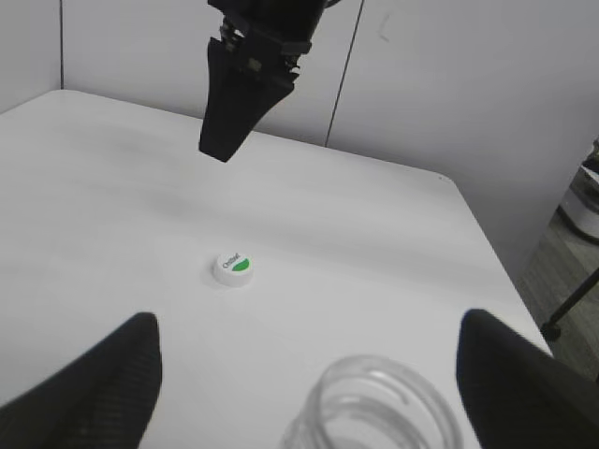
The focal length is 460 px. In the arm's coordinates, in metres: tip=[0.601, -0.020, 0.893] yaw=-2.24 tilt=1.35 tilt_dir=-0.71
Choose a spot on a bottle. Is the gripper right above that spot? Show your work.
Bottle: pixel (369, 402)
Where the gripper would land: below the picture
Offset right in the picture ≈ 0.078 m
Offset up in the picture ≈ 0.099 m
Picture right, in the arm's axes = (cos(yaw), sin(yaw)) = (cos(-2.24), sin(-2.24)) = (-0.620, -0.784)
Picture up, in the arm's axes = (-sin(yaw), cos(yaw)) = (0.784, -0.620)
Move = offset right × picture right + offset up × picture up = 0.078 × (-0.620, -0.784) + 0.099 × (0.784, -0.620) = (0.029, -0.123) m
New position = tip + move = (0.601, -0.020) + (0.029, -0.123) = (0.630, -0.143) m
Distance to move = √(0.029² + (-0.123)²) = 0.126 m
Lined up (within 0.02 m)? 0.126 ≥ 0.02, so no
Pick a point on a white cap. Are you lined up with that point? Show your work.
White cap: pixel (234, 267)
Where the gripper would land: below the picture
Offset right in the picture ≈ -0.024 m
Offset up in the picture ≈ 0.205 m
Picture right, in the arm's axes = (cos(yaw), sin(yaw)) = (cos(-2.24), sin(-2.24)) = (-0.620, -0.784)
Picture up, in the arm's axes = (-sin(yaw), cos(yaw)) = (0.784, -0.620)
Move = offset right × picture right + offset up × picture up = -0.024 × (-0.620, -0.784) + 0.205 × (0.784, -0.620) = (0.176, -0.108) m
New position = tip + move = (0.601, -0.020) + (0.176, -0.108) = (0.777, -0.128) m
Distance to move = √(0.176² + (-0.108)²) = 0.206 m
Lined up (within 0.02 m)? 0.206 ≥ 0.02, so no
